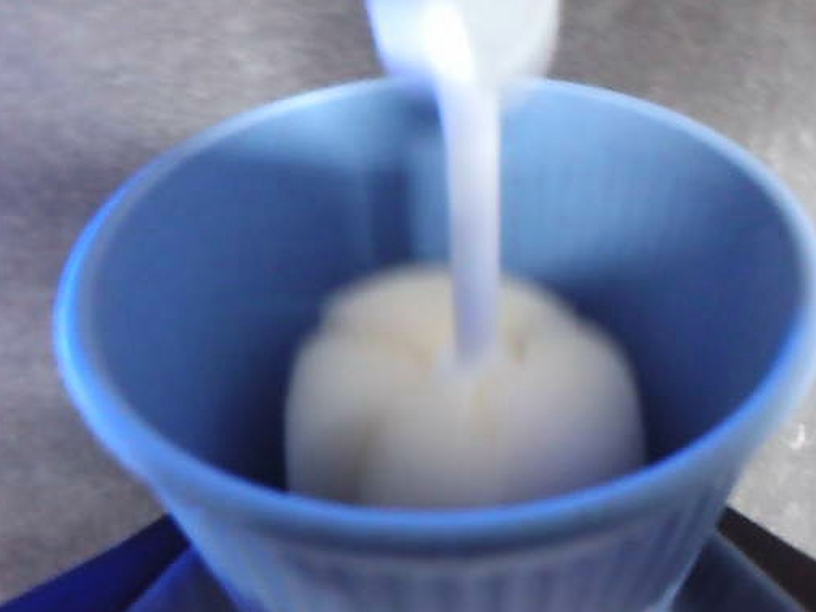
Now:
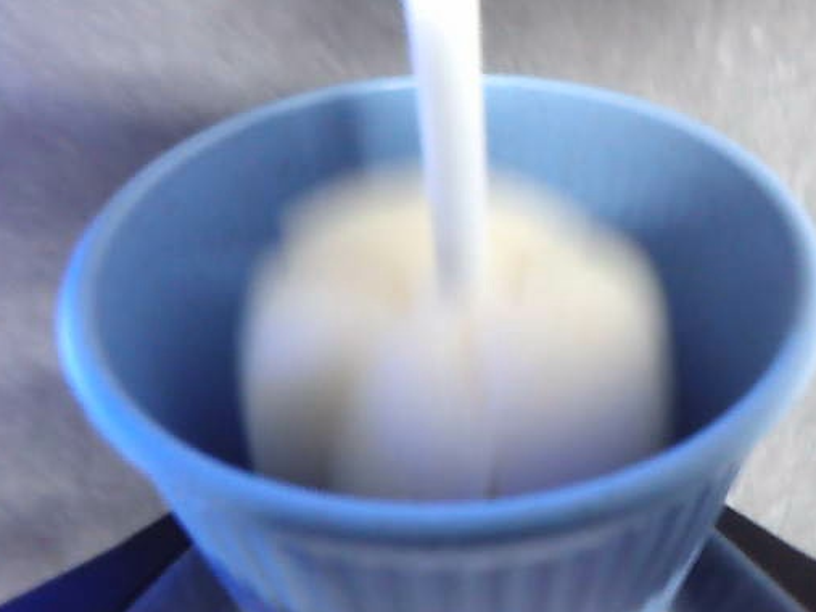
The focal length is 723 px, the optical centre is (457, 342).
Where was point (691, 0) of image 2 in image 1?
[744, 105]
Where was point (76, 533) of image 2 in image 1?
hidden
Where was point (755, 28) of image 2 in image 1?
[804, 128]
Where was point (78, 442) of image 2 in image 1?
hidden
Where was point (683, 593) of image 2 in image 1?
on the gripper
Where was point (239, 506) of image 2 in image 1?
on the gripper
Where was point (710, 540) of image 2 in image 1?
on the gripper
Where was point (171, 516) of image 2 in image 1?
on the gripper
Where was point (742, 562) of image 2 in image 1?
on the gripper
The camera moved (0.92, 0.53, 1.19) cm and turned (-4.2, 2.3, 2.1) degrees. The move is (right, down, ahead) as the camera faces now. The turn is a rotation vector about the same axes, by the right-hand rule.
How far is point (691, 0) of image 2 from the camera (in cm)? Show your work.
Match in image 1: (744, 105)
Lens distortion: small
Without the rotation = (744, 105) rotated by (4.2, -2.3, -2.1) degrees = (708, 39)
Disparity in y = 39 - 0 = 39 px
Pixels from centre = 39 - 342 = -303 px
Depth = (focal length * move down - pixels from centre * move ahead) / disparity = (723 * 0.53 - (-303) * 1.19) / 39 = (383.19 - (-360.57)) / 39 = 743.76 / 39 = 19.1 cm
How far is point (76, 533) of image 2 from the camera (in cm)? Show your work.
Match in image 1: hidden, so can't triangulate
Depth ≈ 14.9 cm
